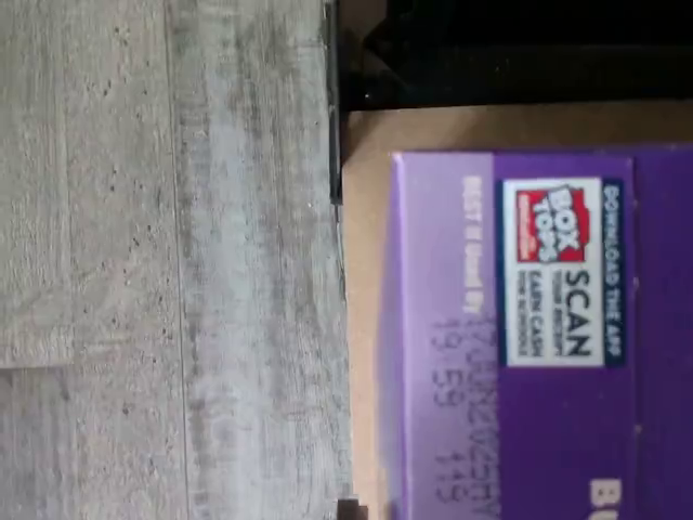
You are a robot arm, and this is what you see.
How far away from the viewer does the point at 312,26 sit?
around 36.2 cm
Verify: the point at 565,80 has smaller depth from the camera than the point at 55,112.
yes
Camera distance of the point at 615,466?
around 8.6 cm
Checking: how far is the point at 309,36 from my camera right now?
around 36.1 cm
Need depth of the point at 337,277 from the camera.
around 35.9 cm
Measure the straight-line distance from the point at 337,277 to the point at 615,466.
around 27.7 cm
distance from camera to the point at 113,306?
around 35.3 cm
